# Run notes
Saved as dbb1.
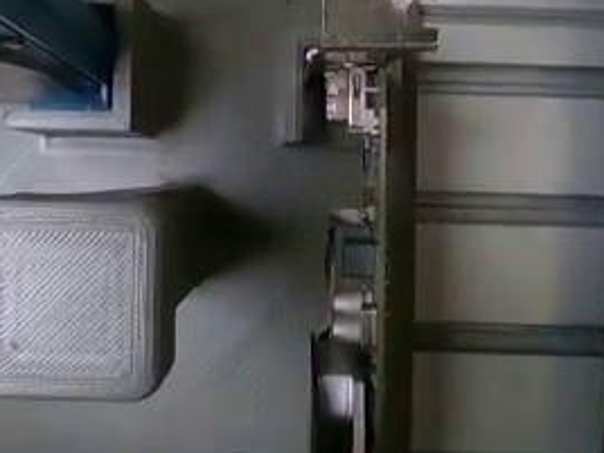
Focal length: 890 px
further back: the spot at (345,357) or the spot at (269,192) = the spot at (269,192)
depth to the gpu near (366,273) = 19.7 centimetres
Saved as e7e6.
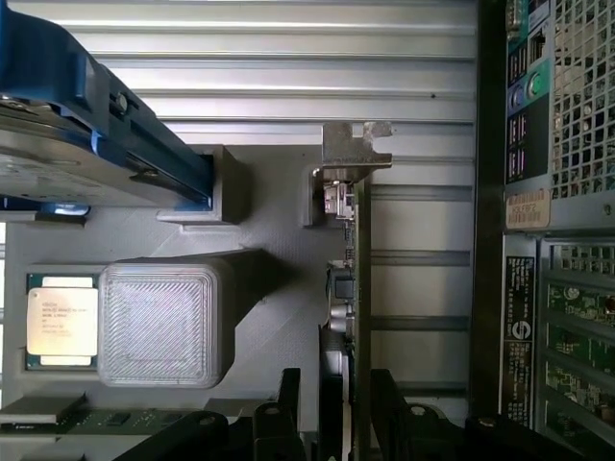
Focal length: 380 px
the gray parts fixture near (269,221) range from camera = 22.5 centimetres
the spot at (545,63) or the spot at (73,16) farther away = the spot at (73,16)
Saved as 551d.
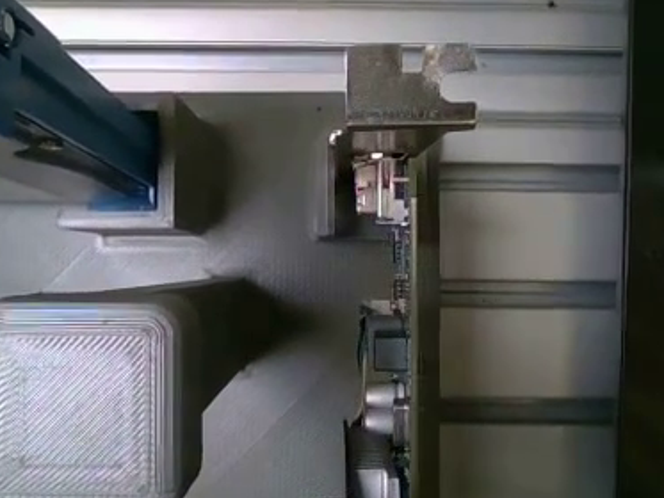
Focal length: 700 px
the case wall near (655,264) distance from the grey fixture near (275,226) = 12.1 centimetres
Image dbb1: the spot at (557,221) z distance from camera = 27.5 centimetres
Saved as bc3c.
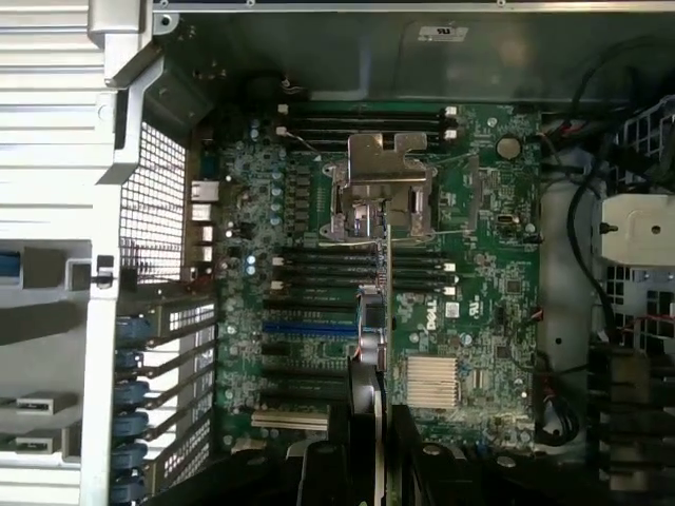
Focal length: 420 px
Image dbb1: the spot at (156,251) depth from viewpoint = 12.8 centimetres
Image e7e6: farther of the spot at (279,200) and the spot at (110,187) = the spot at (279,200)
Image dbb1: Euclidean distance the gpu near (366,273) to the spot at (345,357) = 1.9 centimetres
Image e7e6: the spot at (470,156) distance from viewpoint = 23.1 centimetres
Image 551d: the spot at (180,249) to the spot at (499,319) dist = 11.0 centimetres
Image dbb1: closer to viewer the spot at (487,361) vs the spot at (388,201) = the spot at (388,201)
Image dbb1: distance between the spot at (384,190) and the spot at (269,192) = 7.9 centimetres
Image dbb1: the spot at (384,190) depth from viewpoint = 19.4 centimetres
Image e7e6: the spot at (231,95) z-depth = 23.4 centimetres
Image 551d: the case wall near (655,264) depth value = 21.9 centimetres
